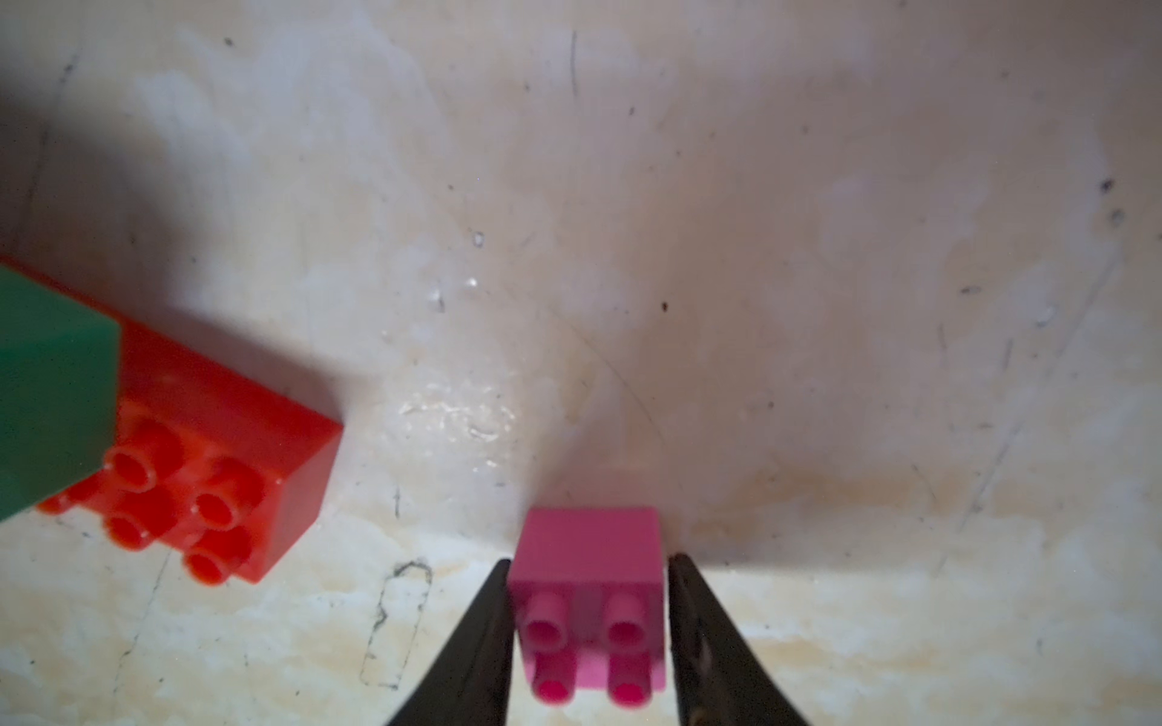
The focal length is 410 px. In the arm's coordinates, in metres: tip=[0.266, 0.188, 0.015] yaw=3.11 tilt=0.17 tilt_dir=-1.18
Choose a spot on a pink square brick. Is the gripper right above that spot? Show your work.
Pink square brick: pixel (587, 573)
Going straight down, the gripper lands at: (586, 589)
Gap right in the picture: about 0.001 m
Gap up in the picture: about 0.014 m
Picture right, in the arm's axes = (cos(yaw), sin(yaw)) = (cos(3.11), sin(3.11)) = (-1.000, 0.032)
Picture up, in the arm's axes = (-sin(yaw), cos(yaw)) = (-0.032, -1.000)
Move = gap right * picture right + gap up * picture up = 0.001 * (-1.000, 0.032) + 0.014 * (-0.032, -1.000) = (-0.001, -0.014) m
Goal = tip + move = (0.266, 0.188) + (-0.001, -0.014) = (0.265, 0.174) m
Distance to move = sqrt((-0.001)^2 + (-0.014)^2) = 0.014 m
Lined up (within 0.02 m)? 0.014 < 0.02, so yes
